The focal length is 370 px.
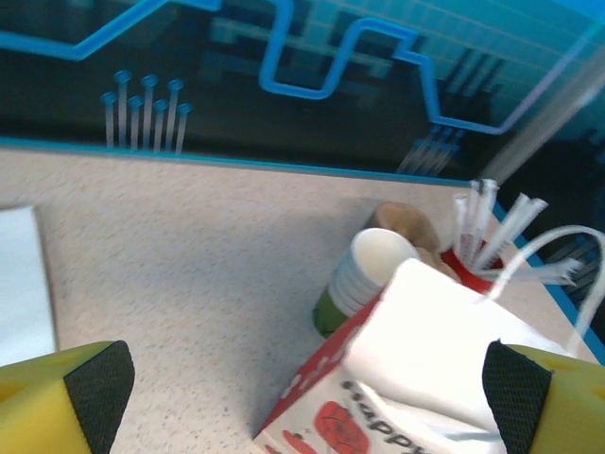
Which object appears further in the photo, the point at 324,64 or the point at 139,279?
the point at 324,64

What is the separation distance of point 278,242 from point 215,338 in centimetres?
19.3

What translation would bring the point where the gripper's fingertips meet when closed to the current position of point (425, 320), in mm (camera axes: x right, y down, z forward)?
(87, 33, 171)

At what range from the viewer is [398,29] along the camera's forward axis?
59.4 centimetres

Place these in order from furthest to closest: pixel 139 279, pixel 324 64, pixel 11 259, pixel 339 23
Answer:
pixel 324 64 > pixel 339 23 > pixel 139 279 > pixel 11 259

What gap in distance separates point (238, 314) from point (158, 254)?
0.459 feet

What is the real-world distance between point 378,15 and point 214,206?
15.64 inches

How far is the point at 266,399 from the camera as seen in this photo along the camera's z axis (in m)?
0.440

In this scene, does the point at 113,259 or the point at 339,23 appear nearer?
the point at 113,259

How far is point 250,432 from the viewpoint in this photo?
0.412 meters

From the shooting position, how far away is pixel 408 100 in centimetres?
71.5

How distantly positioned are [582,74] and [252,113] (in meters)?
0.696

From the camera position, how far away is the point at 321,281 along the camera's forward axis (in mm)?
583

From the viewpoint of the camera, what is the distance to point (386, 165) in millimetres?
846

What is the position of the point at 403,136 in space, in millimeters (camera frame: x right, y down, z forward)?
(216, -193, 788)

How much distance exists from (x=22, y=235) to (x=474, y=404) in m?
0.463

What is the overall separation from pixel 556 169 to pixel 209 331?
2.723ft

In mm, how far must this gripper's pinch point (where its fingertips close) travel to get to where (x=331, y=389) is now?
170

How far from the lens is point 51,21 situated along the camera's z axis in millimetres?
460

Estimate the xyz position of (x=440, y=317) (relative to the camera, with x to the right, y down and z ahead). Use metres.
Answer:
(0.103, 0.068, 0.274)

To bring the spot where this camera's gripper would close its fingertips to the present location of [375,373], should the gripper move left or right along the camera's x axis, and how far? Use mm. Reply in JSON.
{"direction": "right", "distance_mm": 43}

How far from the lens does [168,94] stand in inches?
22.64

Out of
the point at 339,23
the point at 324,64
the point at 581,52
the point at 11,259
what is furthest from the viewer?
the point at 581,52

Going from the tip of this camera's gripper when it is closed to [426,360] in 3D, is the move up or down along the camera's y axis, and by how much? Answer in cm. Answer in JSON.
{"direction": "down", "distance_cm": 5.4}

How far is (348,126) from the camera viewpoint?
28.61 inches

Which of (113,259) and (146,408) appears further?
(113,259)

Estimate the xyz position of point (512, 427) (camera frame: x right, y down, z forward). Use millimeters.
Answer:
(47, 45, 81)
